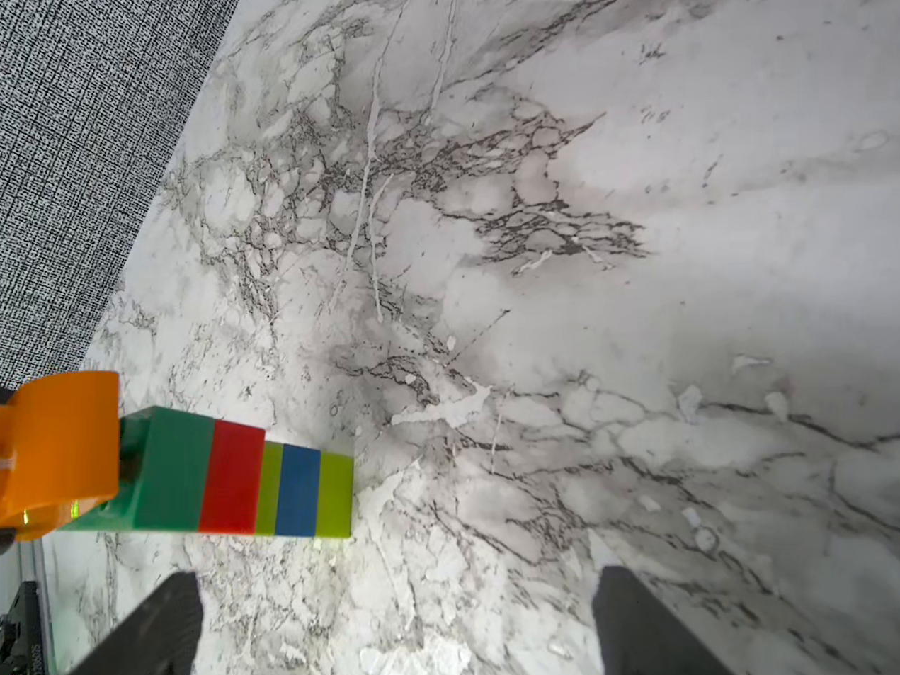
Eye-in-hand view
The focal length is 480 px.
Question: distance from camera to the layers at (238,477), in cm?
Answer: 15 cm

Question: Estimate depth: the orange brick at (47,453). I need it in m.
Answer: 0.12 m

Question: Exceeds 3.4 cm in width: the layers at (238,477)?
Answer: no

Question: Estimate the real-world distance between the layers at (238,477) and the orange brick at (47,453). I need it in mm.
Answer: 52 mm

